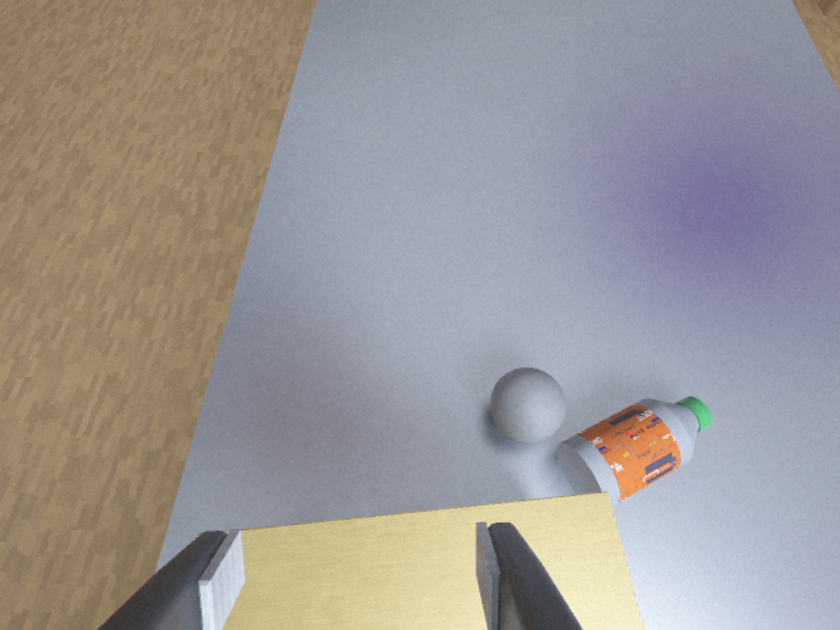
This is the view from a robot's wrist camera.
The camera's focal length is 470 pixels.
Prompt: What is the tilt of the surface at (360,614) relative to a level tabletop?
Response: about 0°

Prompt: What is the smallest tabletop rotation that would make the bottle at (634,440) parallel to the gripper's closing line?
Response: about 24°

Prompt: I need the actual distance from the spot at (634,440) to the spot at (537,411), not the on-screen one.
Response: about 8.0 centimeters

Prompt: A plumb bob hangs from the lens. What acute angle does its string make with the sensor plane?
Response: about 63°

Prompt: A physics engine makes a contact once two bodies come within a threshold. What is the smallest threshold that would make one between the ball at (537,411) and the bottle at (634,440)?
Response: about 0.9 centimeters

